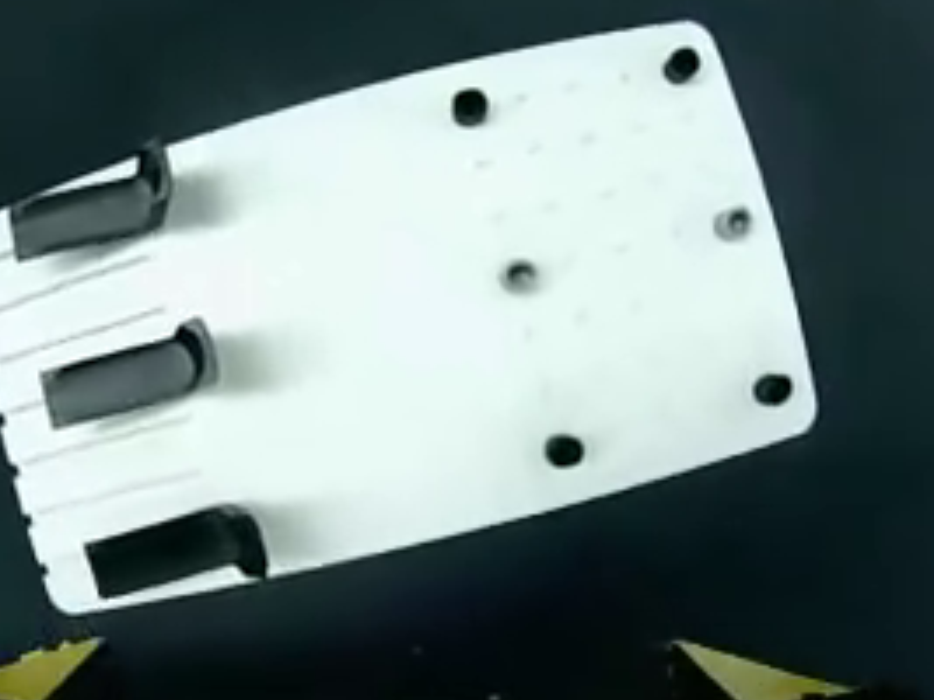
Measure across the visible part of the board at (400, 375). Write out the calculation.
True size: about 16.1 cm
Edge pixels: (328, 94), (443, 538)
Size in pixels = sqrt((443 - 328)^2 + (538 - 94)^2) = 459 px
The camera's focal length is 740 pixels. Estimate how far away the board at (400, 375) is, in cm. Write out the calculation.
Depth = focal length * true size / size in pixels = 740 * 16.1 / 459 = 26.0 cm
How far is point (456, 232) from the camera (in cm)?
24.6
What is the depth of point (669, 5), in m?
0.247
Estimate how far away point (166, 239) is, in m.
0.252
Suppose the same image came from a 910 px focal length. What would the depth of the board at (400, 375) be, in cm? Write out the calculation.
Depth = focal length * true size / size in pixels = 910 * 16.1 / 459 = 31.9 cm
